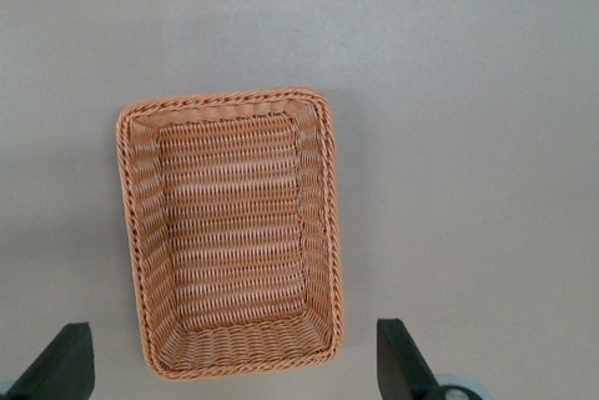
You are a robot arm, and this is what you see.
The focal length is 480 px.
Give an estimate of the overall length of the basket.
330 millimeters.
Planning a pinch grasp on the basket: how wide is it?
235 millimeters.
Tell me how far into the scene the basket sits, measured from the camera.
602 millimeters.
